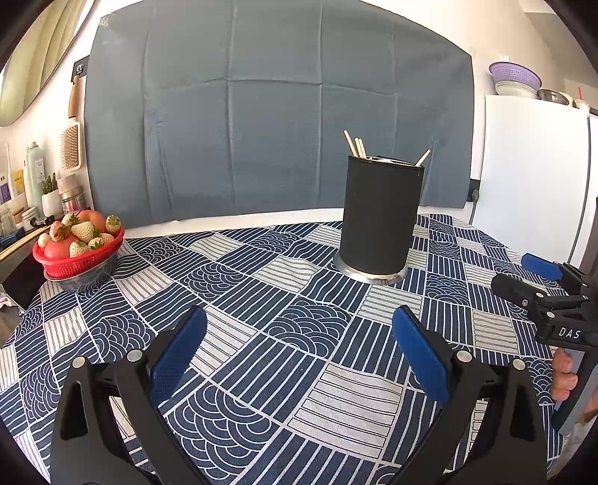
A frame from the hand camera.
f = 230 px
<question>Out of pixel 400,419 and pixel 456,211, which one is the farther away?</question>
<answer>pixel 456,211</answer>
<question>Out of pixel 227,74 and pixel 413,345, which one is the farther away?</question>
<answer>pixel 227,74</answer>
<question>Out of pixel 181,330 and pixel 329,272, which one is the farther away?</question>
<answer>pixel 329,272</answer>
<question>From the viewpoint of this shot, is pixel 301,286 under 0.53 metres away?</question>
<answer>Yes.</answer>
